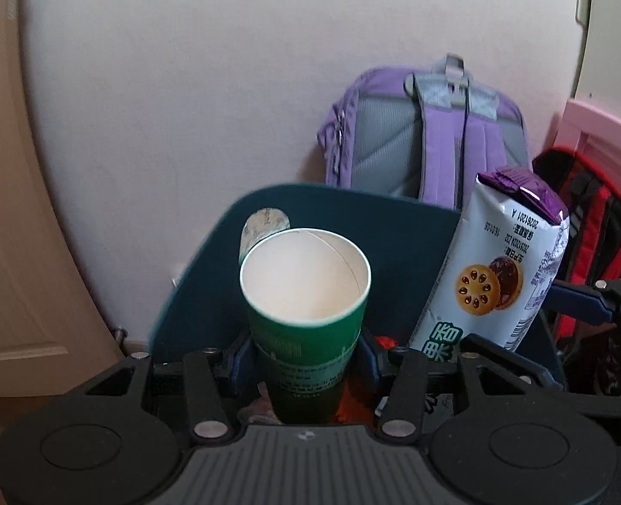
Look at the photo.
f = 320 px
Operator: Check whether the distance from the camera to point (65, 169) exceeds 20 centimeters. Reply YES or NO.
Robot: YES
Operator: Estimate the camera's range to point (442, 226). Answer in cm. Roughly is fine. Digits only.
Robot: 26
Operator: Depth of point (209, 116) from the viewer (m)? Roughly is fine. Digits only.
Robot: 0.43
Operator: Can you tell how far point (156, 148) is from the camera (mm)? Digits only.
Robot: 450
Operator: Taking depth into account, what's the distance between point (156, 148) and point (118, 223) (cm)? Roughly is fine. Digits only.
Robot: 18
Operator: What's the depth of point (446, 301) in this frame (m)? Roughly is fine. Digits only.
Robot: 0.15
